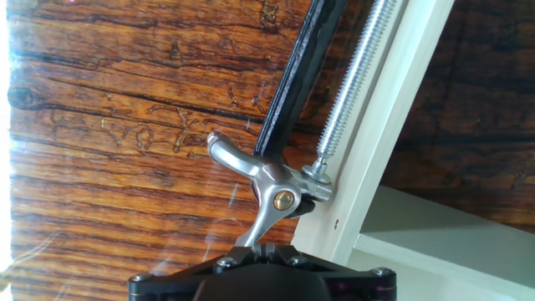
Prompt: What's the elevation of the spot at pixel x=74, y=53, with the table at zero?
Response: about 0.0 inches

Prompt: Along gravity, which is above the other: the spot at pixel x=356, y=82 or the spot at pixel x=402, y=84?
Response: the spot at pixel x=402, y=84

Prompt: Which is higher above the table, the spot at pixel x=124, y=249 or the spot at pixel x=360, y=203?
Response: the spot at pixel x=360, y=203

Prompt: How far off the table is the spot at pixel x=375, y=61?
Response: about 4.4 inches

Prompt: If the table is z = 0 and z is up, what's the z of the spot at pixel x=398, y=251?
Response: about 6.8 inches

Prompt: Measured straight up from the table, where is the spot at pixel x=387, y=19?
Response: about 4.6 inches

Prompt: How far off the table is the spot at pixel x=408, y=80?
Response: about 6.7 inches

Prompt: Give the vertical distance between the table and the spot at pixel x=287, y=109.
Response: about 1.8 inches

